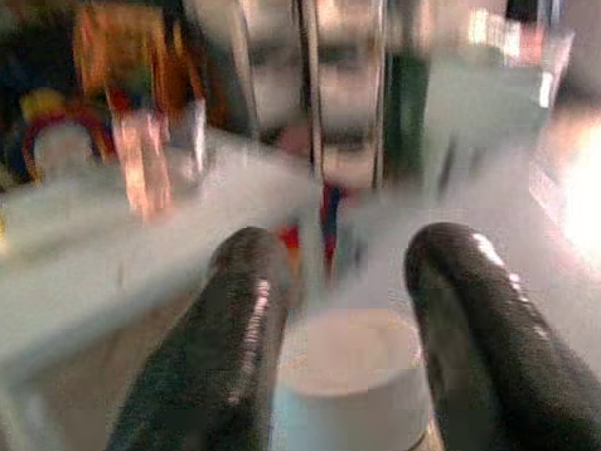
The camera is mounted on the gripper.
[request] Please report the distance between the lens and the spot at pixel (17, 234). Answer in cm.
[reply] ~97.6 centimetres
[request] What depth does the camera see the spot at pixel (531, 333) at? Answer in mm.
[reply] ~66 millimetres
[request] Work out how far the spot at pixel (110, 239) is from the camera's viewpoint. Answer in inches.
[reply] ~36.8 inches
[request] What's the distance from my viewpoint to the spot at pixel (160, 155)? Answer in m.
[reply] ~0.948 metres
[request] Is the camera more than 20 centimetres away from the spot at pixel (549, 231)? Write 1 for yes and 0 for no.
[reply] 1
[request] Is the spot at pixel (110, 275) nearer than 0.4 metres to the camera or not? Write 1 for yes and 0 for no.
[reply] 0
